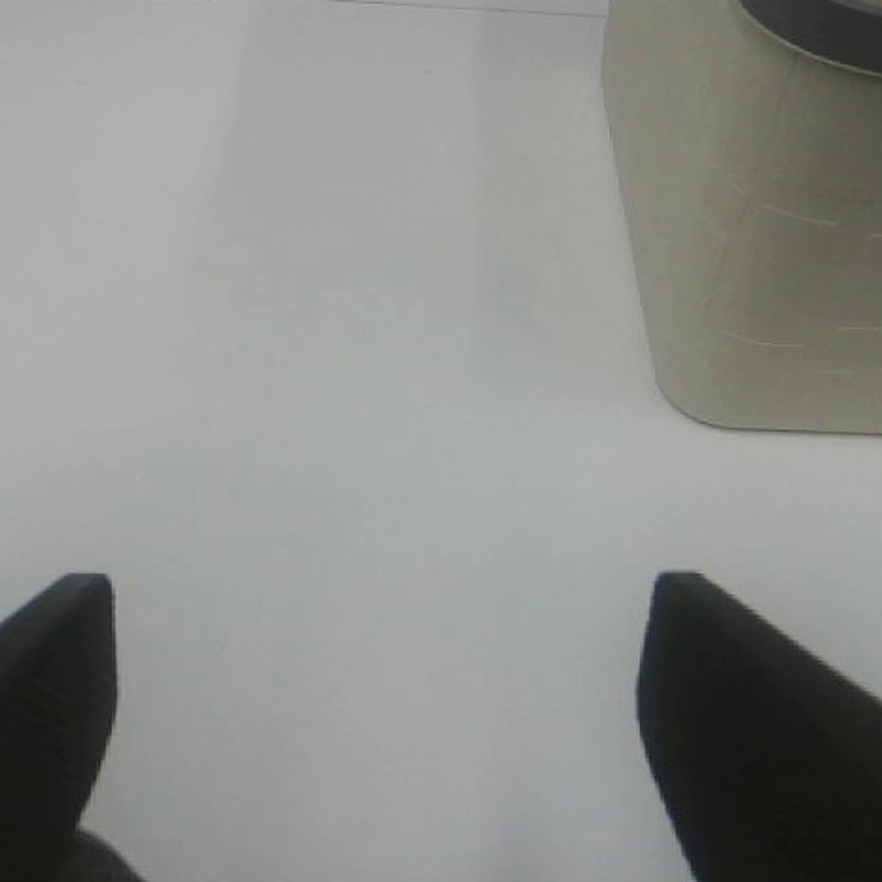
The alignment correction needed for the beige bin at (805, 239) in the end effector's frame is 158 mm to the right and 2 mm up.
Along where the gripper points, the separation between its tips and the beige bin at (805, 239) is 237 mm.
